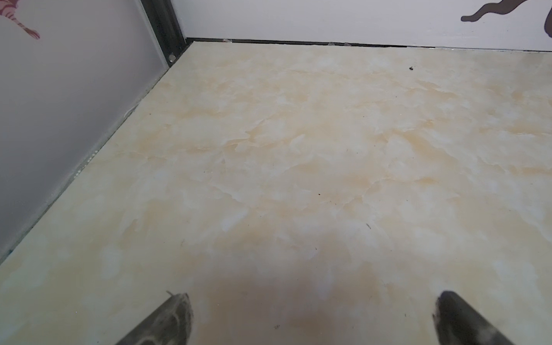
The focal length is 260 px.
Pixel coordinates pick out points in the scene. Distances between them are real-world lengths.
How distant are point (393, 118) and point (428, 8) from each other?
215 millimetres

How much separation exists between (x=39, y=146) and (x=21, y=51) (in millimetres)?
84

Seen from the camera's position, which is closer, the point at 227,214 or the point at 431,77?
the point at 227,214

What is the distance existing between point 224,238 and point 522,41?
48.6 cm

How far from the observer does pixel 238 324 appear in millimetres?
163

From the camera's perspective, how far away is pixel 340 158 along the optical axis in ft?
0.766

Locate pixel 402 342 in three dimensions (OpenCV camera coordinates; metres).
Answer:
(0.073, 0.090, 0.143)

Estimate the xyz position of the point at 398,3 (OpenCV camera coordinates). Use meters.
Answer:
(0.179, -0.231, 0.349)

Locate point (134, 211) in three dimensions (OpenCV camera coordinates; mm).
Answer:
(-111, 28, 225)

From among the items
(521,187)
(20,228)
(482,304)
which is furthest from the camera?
(20,228)

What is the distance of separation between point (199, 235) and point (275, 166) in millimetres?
82

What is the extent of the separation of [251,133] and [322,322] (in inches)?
6.82

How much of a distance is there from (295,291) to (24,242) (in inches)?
7.99

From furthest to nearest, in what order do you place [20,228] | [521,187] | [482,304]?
[20,228], [521,187], [482,304]

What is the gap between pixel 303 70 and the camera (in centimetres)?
33.4

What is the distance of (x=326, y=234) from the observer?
189 millimetres

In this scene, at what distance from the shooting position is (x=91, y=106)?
13.53 inches

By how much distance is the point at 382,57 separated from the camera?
0.337 meters

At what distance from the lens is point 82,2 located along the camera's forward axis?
325 millimetres

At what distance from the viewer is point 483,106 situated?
0.255 m

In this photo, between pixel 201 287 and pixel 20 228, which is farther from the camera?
pixel 20 228

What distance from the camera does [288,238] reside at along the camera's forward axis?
193 mm

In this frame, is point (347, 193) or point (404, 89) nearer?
point (347, 193)
